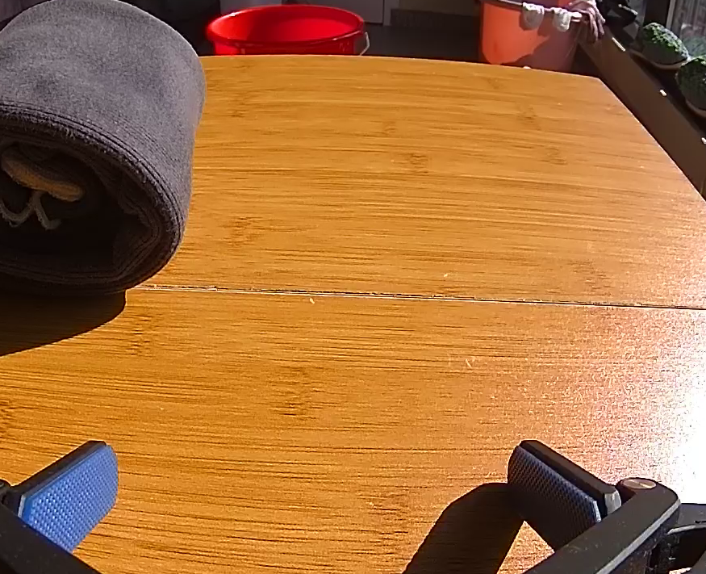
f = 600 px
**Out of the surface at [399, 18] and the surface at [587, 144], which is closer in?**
the surface at [587, 144]

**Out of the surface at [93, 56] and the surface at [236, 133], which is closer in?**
the surface at [93, 56]

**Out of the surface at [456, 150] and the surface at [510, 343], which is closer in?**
the surface at [510, 343]

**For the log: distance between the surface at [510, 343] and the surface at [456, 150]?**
about 13.8 cm

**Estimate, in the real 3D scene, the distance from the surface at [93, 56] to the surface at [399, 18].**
about 236.6 cm

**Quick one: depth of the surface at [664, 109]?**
about 134.0 cm

